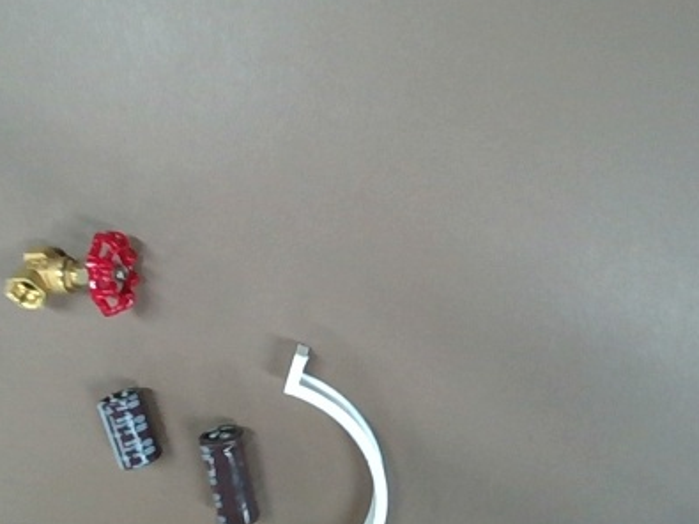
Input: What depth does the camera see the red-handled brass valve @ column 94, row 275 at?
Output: ~385 mm
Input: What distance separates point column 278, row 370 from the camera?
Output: ~443 mm
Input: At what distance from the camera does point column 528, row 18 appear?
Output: ~414 mm
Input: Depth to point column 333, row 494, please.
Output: ~456 mm
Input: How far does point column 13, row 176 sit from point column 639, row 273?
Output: ~395 mm
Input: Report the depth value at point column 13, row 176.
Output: ~422 mm
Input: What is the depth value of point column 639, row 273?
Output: ~436 mm
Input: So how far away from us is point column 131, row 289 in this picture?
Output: ~419 mm
